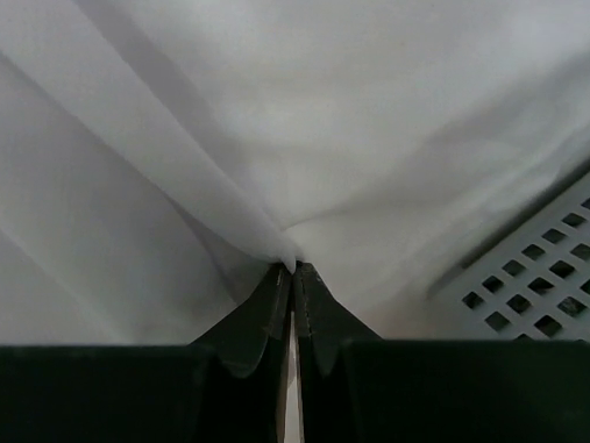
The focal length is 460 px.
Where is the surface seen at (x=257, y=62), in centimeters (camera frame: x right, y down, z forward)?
(-0.9, -3.9, 11.1)

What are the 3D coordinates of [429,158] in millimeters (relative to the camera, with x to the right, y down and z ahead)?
(45, -21, 153)

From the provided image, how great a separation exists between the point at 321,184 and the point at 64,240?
0.239 feet

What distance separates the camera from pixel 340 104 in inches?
5.08

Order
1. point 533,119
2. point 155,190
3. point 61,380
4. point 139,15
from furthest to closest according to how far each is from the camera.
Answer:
1. point 533,119
2. point 155,190
3. point 139,15
4. point 61,380

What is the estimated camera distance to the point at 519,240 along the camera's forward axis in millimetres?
190

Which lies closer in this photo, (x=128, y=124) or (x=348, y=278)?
(x=128, y=124)

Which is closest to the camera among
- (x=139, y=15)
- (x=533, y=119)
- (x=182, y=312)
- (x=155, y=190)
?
(x=139, y=15)

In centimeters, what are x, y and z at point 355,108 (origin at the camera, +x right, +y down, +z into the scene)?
(1.7, -3.3, 13.1)

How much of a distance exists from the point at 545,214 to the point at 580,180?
0.072ft

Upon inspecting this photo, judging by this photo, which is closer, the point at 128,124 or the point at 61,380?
the point at 61,380

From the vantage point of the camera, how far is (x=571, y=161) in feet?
0.624

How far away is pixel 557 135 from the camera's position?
179 millimetres

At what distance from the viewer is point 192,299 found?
143 millimetres

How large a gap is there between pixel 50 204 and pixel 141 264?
3.0cm

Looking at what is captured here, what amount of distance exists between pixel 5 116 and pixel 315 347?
3.11 inches

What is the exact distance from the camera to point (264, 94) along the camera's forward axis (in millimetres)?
118

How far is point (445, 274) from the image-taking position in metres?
0.199

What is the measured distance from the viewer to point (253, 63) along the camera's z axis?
0.111 metres

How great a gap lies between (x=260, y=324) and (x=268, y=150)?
54 mm

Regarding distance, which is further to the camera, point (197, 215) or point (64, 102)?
point (197, 215)

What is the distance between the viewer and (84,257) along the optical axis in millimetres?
119
